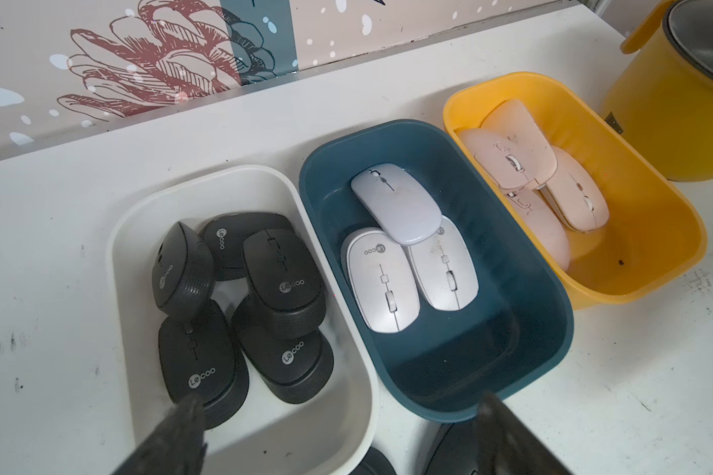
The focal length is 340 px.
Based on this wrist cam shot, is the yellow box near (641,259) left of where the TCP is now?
no
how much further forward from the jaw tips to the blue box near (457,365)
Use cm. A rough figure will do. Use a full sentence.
Only counting the approach direction, the blue box near (457,365) is forward of the fingertip plane by 15 cm.
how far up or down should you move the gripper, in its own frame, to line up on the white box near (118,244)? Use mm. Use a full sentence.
The up/down offset of the white box near (118,244) from the tool axis, in the tool frame, is 60 mm down.
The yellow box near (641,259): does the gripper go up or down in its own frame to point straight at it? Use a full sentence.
In the end effector's frame, pointing straight at the yellow box near (641,259) requires the gripper to move down.
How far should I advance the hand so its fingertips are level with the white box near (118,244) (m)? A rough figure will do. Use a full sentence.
In the gripper's forward direction, the gap from the tips to the white box near (118,244) measures 0.18 m.
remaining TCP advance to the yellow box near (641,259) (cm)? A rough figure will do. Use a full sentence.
Projected onto the approach axis, the distance from the fingertips to the yellow box near (641,259) comes to 23 cm.
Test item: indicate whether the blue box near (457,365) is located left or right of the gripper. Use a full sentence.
To reach the blue box near (457,365), the hand has to go right.
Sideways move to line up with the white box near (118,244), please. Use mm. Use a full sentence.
In the left-right direction, the white box near (118,244) is displaced from the claw by 182 mm to the left.
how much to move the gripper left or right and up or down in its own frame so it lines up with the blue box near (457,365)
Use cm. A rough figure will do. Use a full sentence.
The sideways and vertical offset from the gripper's axis to the blue box near (457,365) is 11 cm to the right and 16 cm down.
